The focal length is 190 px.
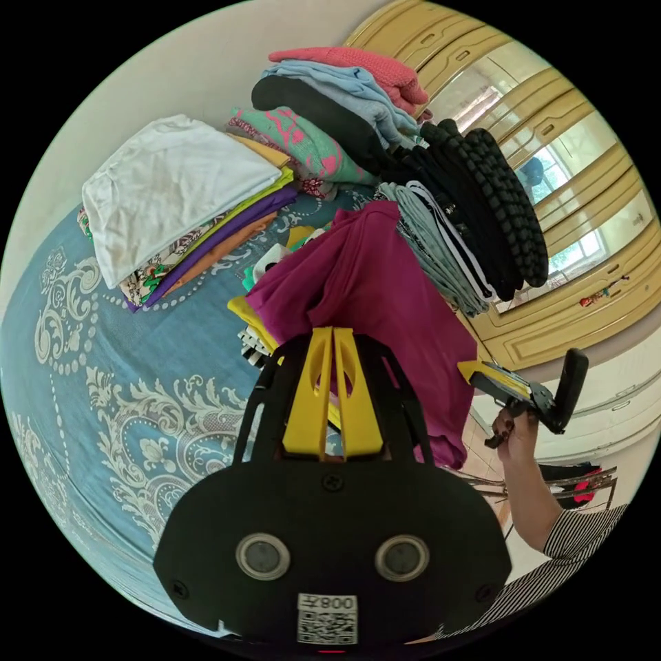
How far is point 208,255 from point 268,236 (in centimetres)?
17.2

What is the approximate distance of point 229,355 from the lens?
34.2 centimetres

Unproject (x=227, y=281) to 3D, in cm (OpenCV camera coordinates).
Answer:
(-23.0, -12.3, 37.9)

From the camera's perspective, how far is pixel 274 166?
306mm

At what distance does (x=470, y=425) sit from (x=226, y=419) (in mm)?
2523

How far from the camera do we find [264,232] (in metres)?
0.44

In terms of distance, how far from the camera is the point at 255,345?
1.031ft

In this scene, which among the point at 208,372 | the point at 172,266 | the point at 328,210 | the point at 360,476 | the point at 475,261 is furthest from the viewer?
the point at 328,210

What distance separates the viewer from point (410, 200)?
0.44 m

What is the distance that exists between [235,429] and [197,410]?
0.253 ft

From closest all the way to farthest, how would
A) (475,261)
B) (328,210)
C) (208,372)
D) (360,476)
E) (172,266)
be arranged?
(360,476) < (172,266) < (208,372) < (475,261) < (328,210)

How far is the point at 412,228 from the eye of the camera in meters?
0.50

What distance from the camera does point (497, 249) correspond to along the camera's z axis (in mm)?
398

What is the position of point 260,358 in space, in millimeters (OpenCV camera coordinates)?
(-123, 36, 317)

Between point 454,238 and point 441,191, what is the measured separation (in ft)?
0.46

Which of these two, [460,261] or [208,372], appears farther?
[460,261]

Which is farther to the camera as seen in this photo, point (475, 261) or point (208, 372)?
point (475, 261)

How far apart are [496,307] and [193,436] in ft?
5.15

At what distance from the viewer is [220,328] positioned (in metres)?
0.35

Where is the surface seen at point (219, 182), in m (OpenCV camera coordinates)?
(-0.224, -0.306, 0.272)

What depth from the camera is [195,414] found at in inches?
11.10

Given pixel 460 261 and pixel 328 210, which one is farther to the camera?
pixel 328 210

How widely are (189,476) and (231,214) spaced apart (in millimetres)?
504
